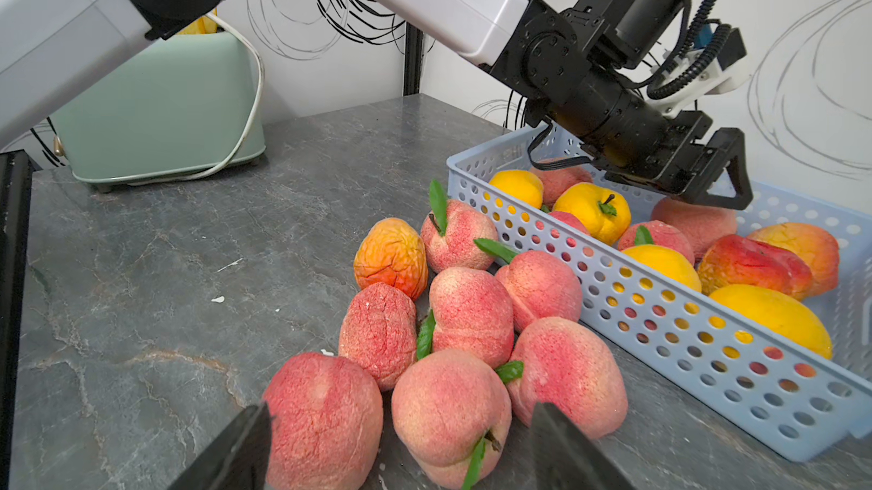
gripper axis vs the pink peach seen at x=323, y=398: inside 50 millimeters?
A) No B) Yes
A
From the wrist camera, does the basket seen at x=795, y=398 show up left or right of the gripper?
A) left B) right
B
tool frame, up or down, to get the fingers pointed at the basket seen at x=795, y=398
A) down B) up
A
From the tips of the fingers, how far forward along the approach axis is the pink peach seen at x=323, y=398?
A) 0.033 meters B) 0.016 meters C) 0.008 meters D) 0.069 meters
D
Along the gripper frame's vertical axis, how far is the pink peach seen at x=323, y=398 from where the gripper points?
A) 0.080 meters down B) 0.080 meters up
A
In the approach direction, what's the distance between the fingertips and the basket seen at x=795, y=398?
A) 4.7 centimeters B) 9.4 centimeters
B
